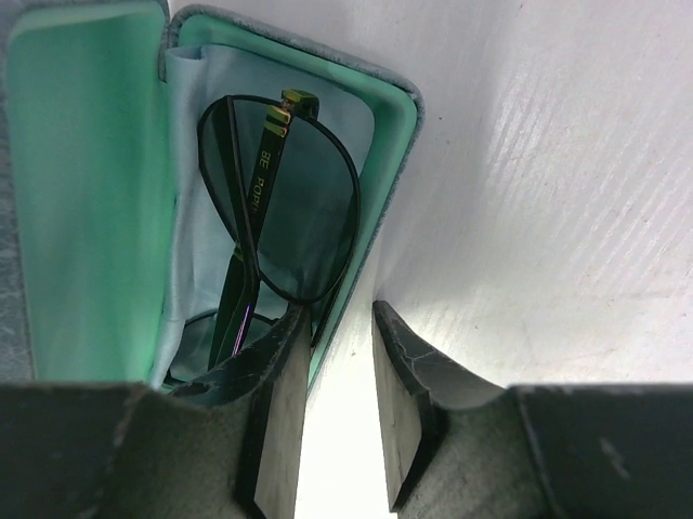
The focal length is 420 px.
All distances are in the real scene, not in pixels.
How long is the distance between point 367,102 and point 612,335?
0.11 meters

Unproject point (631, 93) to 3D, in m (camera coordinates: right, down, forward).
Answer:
(0.072, -0.042, 0.106)

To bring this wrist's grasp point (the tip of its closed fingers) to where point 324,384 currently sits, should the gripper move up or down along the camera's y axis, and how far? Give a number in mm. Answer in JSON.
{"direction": "down", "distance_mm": 35}

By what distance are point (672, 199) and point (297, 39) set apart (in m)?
0.11

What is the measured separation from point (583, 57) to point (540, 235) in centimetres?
4.9

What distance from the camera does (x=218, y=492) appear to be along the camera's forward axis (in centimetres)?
5.2

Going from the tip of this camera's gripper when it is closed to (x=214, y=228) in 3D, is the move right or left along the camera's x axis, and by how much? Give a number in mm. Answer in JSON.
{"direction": "left", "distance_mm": 42}

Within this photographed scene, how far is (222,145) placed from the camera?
0.11 metres

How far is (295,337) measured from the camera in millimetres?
107

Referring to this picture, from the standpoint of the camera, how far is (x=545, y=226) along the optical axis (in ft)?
0.41

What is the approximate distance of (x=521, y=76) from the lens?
108 mm

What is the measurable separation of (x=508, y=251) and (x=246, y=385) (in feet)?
0.30

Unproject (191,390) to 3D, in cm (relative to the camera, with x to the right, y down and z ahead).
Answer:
(-2.7, 2.3, 7.3)

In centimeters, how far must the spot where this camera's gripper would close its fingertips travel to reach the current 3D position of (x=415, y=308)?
2.6

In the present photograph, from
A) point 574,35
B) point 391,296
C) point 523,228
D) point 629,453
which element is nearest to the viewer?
point 629,453

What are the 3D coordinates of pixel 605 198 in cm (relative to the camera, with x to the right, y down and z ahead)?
(7.4, -1.8, 11.9)

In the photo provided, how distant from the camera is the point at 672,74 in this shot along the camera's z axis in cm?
10.2

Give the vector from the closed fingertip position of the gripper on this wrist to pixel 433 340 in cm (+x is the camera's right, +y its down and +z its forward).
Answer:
(3.4, 1.2, 0.5)

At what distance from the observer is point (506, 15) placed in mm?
102

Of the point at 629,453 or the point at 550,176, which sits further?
the point at 550,176

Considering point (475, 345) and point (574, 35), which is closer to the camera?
point (574, 35)

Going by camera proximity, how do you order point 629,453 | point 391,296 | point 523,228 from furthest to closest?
point 391,296 > point 523,228 > point 629,453

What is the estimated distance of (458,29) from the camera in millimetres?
106

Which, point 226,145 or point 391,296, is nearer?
point 226,145

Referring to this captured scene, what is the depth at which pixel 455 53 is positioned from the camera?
108mm

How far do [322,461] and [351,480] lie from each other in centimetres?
1.9

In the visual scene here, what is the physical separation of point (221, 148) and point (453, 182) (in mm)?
66
